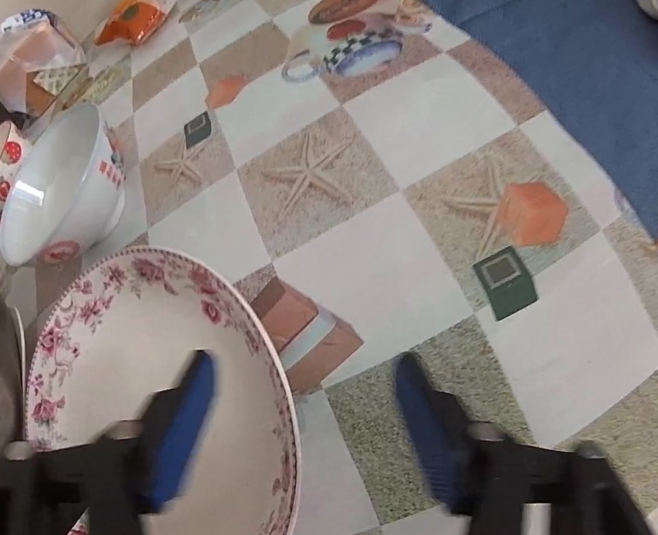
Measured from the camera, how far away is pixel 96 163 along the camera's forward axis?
16.1 cm

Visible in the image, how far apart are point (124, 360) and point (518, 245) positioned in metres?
0.198

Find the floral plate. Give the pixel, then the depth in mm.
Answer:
(123, 365), 174 mm

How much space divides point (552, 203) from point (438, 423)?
0.351 ft

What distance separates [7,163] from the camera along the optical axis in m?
0.223

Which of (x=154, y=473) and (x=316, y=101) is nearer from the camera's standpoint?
(x=154, y=473)

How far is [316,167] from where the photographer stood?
0.175 m

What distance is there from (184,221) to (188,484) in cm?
13.7

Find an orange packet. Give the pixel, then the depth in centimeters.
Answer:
[136, 5], 26.6 centimeters

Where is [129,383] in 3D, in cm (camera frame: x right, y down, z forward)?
(-10.4, 6.2, 17.0)

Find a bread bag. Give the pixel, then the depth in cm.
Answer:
(27, 55), 26.8 cm

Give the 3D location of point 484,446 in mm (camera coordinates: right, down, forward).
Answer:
(35, 40, 72)

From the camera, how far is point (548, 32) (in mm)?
159

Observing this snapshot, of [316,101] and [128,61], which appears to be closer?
[316,101]

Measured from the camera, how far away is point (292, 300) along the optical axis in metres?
0.159

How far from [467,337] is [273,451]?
8.5 centimetres

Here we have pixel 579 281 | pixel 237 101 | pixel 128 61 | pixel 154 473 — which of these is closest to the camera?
pixel 154 473

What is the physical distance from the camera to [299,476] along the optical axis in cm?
10.5

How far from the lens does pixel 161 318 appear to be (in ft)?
0.557

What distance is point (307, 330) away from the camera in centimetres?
15.3
